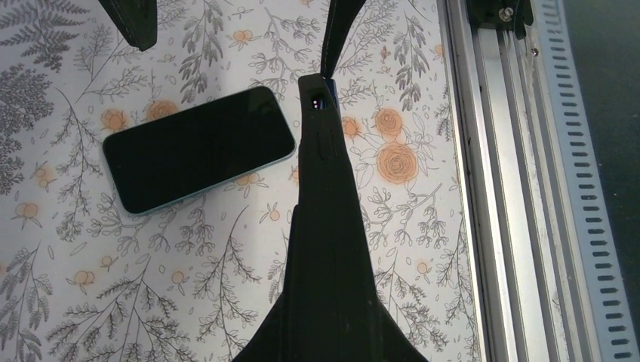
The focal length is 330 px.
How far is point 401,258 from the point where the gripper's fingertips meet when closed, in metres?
0.204

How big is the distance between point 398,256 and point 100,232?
0.245 metres

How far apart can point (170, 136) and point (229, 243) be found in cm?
10.1

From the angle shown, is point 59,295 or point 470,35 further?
point 470,35

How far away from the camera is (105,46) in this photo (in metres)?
0.287

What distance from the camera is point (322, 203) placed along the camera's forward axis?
0.244 ft

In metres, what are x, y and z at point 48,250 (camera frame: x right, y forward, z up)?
(-0.208, 0.246, -0.053)

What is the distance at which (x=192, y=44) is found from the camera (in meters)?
0.300

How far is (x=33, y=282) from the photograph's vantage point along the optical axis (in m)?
0.240

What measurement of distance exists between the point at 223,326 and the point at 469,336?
20.6 cm

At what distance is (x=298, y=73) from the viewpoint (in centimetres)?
30.9

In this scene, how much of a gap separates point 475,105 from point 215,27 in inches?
10.42

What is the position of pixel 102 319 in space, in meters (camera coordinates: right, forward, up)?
(-0.164, 0.241, -0.104)

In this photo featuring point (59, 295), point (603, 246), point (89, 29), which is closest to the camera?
point (59, 295)

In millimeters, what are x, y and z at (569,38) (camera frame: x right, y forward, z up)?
(279, 363, 160)

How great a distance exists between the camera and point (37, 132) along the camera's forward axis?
0.263 m

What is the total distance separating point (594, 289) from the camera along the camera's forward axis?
29.9 centimetres

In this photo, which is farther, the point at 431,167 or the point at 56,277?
the point at 431,167

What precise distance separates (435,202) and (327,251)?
0.258m

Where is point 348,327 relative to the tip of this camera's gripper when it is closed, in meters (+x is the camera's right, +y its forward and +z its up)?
(0.003, -0.041, 0.010)

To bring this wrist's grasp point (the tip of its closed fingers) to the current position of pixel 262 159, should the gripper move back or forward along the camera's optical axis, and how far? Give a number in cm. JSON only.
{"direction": "forward", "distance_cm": 18.3}

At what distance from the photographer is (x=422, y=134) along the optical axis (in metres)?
0.314

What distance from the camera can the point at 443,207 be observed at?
0.988 feet

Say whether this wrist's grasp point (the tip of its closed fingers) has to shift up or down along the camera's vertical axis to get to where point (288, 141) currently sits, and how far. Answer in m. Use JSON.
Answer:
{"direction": "up", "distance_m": 0.068}

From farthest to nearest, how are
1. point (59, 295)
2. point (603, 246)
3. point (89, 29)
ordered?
point (603, 246) > point (89, 29) > point (59, 295)

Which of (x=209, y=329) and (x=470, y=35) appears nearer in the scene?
(x=209, y=329)

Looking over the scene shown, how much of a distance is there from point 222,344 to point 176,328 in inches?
1.44
